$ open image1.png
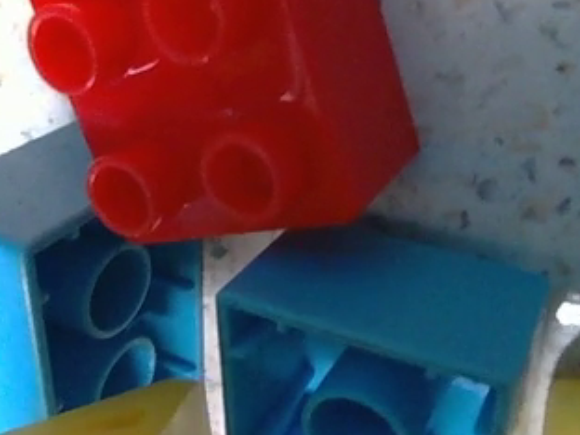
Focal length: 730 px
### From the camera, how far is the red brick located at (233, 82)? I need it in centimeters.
approx. 7.0 cm

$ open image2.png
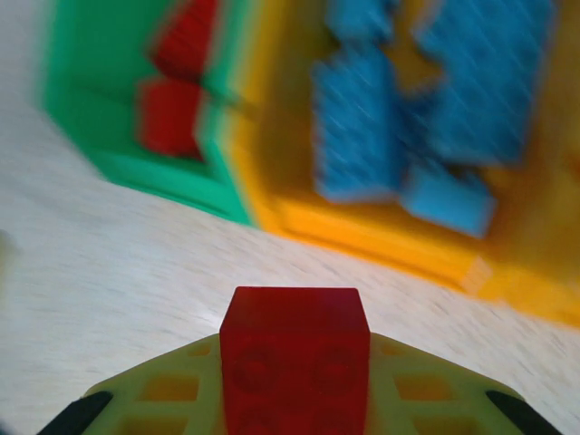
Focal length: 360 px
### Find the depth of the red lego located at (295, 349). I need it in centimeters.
approx. 6.2 cm

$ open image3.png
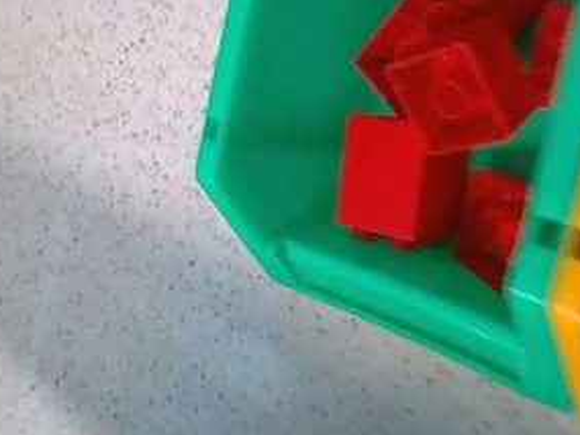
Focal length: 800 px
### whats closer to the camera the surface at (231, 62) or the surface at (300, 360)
the surface at (231, 62)

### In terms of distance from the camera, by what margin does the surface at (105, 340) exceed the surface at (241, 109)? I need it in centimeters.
approx. 17.0 cm

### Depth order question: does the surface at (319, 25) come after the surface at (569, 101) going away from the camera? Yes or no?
yes

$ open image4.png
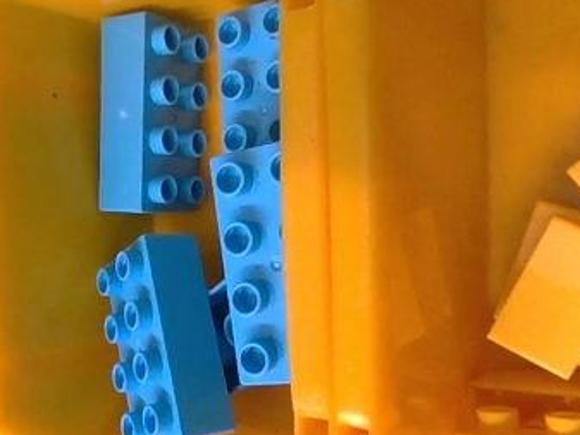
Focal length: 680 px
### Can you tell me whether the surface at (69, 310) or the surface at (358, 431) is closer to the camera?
the surface at (358, 431)

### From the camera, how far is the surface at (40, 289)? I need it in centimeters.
approx. 20.4 cm

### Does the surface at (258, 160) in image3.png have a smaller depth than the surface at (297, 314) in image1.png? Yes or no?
no

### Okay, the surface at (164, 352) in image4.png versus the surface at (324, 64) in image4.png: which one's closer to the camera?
the surface at (324, 64) in image4.png

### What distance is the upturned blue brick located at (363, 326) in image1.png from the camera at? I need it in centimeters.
approx. 6.9 cm

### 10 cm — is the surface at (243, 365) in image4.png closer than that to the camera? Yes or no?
no

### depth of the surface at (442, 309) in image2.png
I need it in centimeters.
approx. 18.8 cm

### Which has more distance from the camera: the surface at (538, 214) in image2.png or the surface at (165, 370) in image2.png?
the surface at (538, 214) in image2.png

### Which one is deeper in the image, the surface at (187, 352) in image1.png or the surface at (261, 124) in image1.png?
the surface at (187, 352) in image1.png

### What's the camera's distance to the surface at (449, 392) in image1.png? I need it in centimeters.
approx. 7.8 cm

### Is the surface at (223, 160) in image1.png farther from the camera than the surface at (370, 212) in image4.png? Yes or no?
no

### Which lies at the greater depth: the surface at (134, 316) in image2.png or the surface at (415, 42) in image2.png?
the surface at (134, 316) in image2.png

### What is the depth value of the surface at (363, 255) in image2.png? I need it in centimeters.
approx. 17.0 cm

